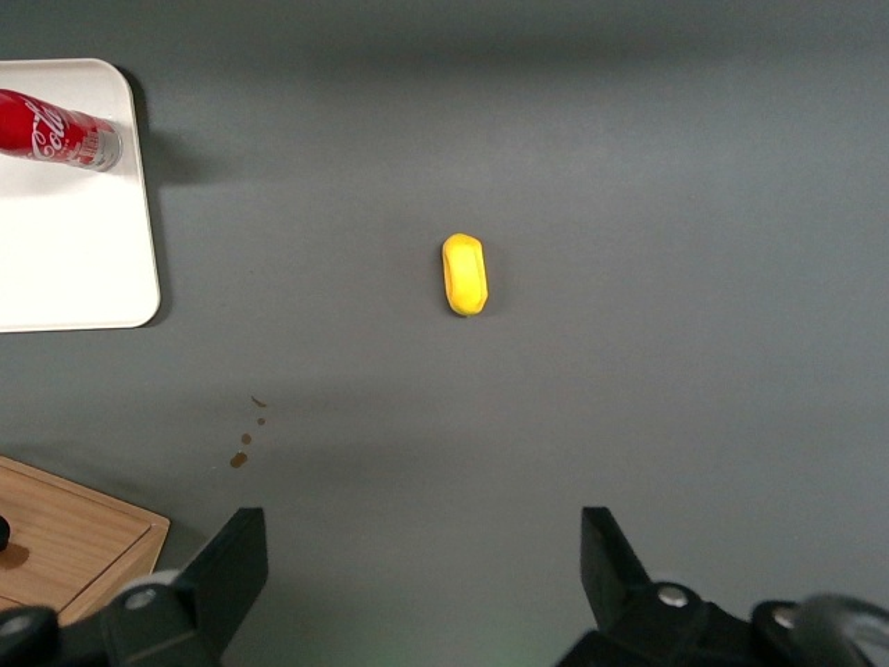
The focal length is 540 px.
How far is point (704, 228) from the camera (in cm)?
56.9
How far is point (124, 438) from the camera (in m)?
0.60
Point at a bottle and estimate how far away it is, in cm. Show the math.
Pixel: (56, 131)
Opposite edges: (52, 162), (63, 109)
Apparent size = √((63 − 52)² + (162 − 109)²) = 54 px
Physical size ≈ 4.8 cm
Depth = focal length × physical size / apparent size = 540 × 4.8 / 54 = 48.0 cm
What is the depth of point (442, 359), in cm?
59.0
